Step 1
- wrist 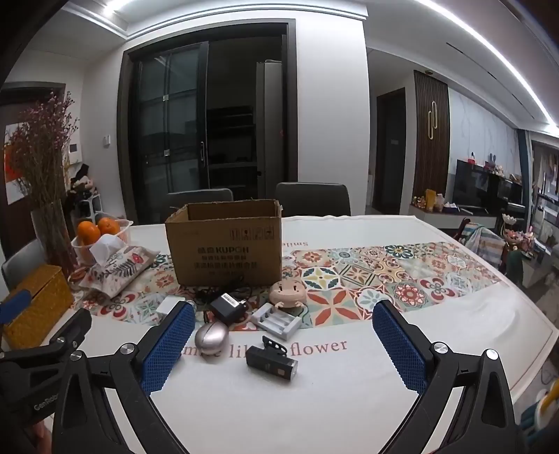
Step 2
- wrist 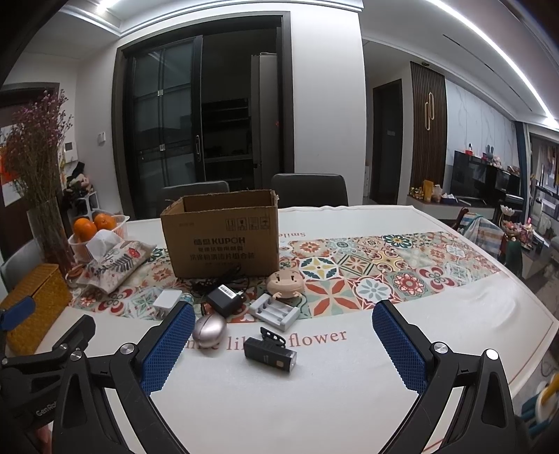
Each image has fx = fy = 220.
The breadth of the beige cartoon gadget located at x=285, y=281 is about 6.6 centimetres.
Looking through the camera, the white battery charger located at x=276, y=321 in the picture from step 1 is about 34.2 centimetres away.
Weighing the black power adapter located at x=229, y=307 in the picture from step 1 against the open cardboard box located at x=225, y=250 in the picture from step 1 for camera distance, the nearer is the black power adapter.
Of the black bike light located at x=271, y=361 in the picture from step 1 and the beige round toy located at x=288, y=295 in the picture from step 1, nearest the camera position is the black bike light.
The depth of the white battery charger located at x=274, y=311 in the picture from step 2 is 34.2 centimetres.
